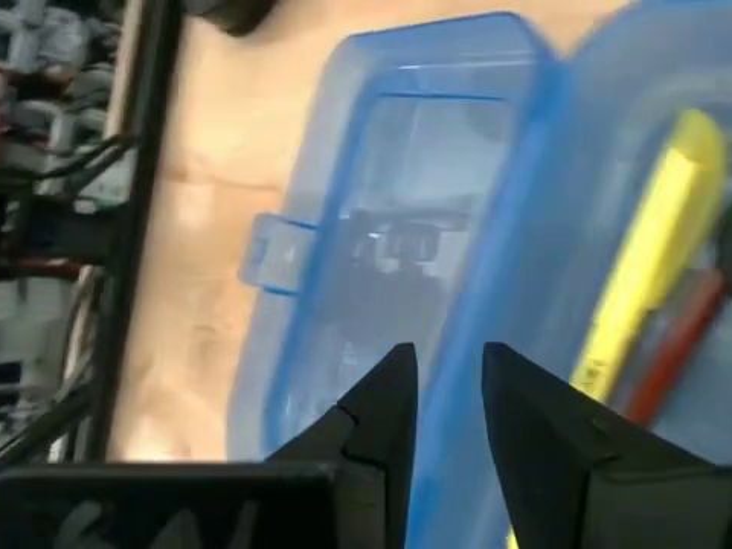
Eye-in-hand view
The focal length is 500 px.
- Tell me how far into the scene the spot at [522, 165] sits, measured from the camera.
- The spot at [522, 165] appears at a camera distance of 16.8 centimetres.
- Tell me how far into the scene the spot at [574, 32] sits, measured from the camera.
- The spot at [574, 32] appears at a camera distance of 16.0 centimetres.
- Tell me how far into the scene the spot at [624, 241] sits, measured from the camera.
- The spot at [624, 241] appears at a camera distance of 13.8 centimetres.
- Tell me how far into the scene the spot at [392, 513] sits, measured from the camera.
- The spot at [392, 513] appears at a camera distance of 6.6 centimetres.
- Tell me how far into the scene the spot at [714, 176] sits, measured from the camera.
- The spot at [714, 176] appears at a camera distance of 11.8 centimetres.
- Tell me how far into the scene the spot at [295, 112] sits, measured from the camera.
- The spot at [295, 112] appears at a camera distance of 28.4 centimetres.
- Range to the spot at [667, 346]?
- The camera sees the spot at [667, 346] at a depth of 12.4 centimetres.
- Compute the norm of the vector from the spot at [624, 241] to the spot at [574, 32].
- The Euclidean distance from the spot at [624, 241] to the spot at [574, 32] measures 7.5 centimetres.
